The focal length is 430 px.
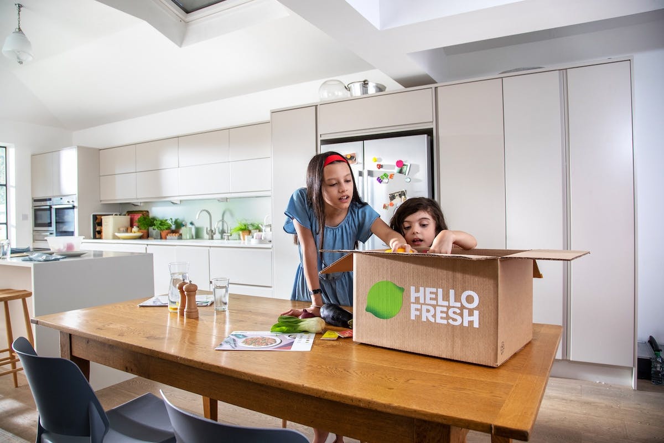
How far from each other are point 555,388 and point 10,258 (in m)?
3.78

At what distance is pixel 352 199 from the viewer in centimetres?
187

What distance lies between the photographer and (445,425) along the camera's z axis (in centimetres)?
79

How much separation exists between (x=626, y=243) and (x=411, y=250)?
219 centimetres

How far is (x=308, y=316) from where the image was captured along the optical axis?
1.41 m

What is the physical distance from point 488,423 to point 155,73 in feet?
16.8

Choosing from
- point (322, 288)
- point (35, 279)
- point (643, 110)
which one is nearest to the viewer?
point (322, 288)

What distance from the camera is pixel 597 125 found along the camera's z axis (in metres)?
2.81

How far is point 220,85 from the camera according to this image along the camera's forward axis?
477 cm

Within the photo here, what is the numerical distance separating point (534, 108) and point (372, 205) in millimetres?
1348

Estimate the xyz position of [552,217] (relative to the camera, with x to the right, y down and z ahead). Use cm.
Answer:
(150, -3, 292)

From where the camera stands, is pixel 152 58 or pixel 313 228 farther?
pixel 152 58

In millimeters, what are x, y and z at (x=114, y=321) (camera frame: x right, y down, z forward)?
(-777, 357, 1529)

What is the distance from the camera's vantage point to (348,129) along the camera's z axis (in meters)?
3.58

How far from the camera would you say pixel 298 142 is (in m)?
3.84

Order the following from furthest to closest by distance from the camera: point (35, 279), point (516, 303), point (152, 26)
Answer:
point (152, 26)
point (35, 279)
point (516, 303)

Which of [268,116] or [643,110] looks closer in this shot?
[643,110]

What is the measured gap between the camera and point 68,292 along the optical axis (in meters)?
2.73

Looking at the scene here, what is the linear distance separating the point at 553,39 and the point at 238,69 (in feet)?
9.54

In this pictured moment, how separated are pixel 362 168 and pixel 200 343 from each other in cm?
247

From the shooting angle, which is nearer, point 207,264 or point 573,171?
point 573,171

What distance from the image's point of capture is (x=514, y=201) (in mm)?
3020

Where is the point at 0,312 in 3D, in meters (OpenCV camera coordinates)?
(-2.50, 0.68, 3.22)
